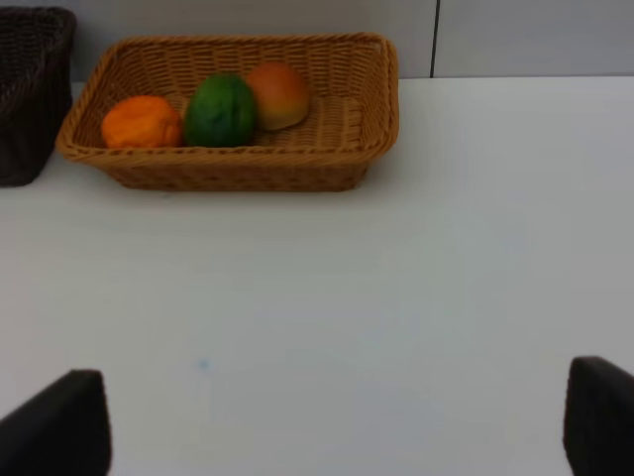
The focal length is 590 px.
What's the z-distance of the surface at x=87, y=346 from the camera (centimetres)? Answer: Approximately 44.7cm.
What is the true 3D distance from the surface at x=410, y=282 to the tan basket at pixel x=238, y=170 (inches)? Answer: I'd say 6.8in.
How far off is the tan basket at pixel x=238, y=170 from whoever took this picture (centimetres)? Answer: Estimated at 50.8cm.
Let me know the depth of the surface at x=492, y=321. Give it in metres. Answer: Approximately 0.437m.
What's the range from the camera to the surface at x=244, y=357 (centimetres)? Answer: 43.1cm or so.
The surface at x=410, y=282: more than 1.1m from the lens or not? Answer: nope
